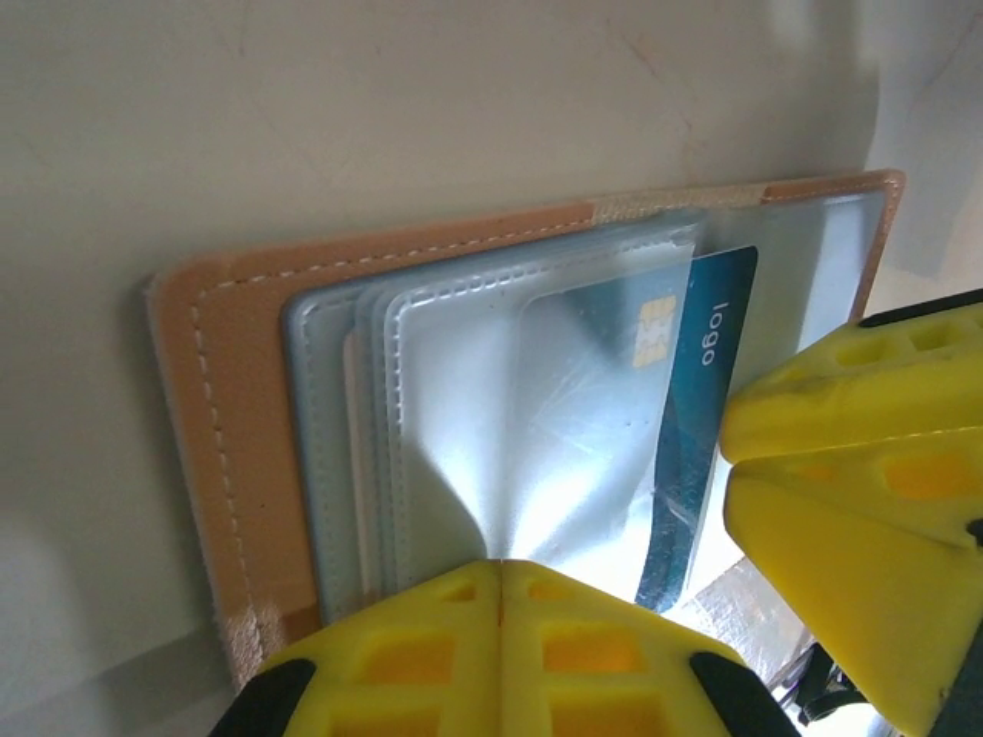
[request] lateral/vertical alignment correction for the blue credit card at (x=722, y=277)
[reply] Right by 1.6in, then up by 1.6in
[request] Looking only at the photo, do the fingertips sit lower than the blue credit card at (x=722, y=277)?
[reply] Yes
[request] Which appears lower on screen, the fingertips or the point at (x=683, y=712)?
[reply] The point at (x=683, y=712)
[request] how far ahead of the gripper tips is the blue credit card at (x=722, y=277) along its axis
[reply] Approx. 1.4in
